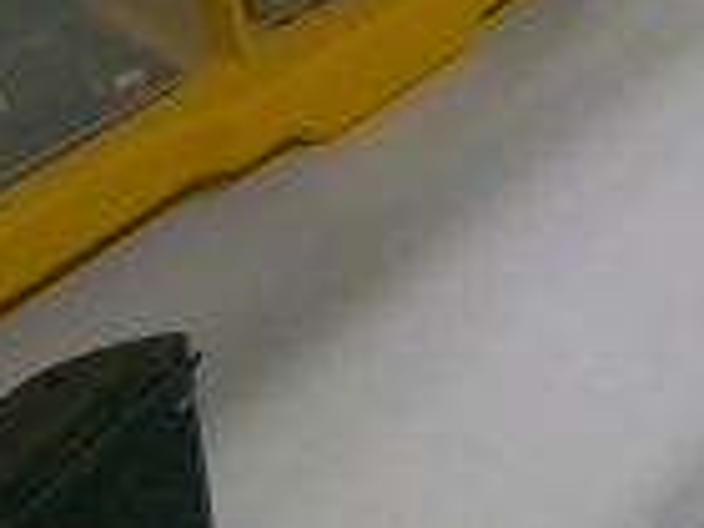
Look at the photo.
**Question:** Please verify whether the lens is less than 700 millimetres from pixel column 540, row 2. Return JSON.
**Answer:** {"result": true}

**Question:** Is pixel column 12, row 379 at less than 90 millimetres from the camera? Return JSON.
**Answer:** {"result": false}

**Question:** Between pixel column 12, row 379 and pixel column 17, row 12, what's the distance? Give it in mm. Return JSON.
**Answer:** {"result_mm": 68}

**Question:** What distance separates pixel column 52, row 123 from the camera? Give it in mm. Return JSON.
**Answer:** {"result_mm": 232}

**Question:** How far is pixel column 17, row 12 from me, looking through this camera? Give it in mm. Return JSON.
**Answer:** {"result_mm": 217}

